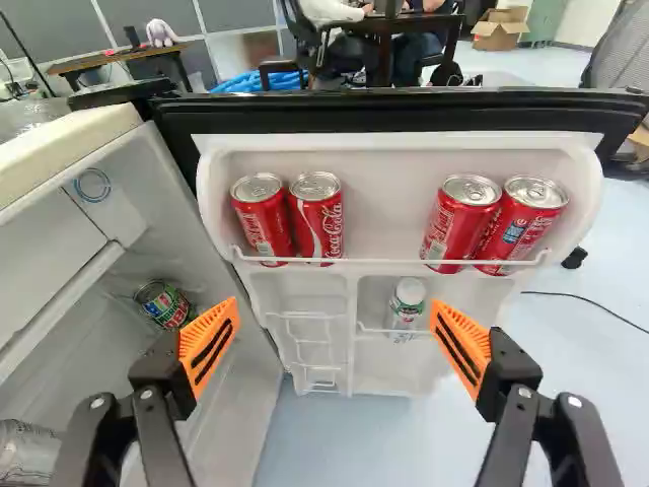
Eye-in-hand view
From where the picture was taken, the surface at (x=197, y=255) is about 39 cm away.
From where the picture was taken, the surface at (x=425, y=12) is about 194 cm away.
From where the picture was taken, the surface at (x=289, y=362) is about 55 cm away.
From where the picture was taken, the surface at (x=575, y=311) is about 92 cm away.
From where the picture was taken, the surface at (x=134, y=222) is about 34 cm away.
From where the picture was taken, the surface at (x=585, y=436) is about 9 cm away.
